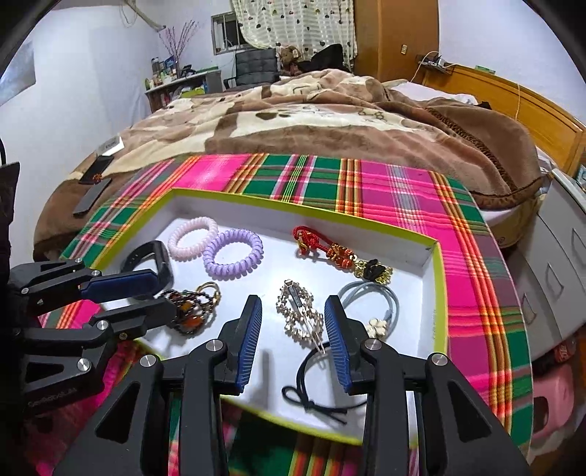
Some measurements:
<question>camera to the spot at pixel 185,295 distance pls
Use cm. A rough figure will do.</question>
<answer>It's 15 cm away.</answer>
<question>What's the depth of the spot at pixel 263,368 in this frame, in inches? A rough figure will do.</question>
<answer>Depth: 5 in.</answer>
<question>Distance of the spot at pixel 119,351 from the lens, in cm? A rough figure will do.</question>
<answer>It's about 13 cm away.</answer>
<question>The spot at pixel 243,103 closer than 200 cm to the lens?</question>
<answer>yes</answer>
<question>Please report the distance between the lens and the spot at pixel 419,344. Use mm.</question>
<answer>Somewhere near 131 mm.</answer>
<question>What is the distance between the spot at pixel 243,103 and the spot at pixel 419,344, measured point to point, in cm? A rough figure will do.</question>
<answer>It's about 103 cm.</answer>
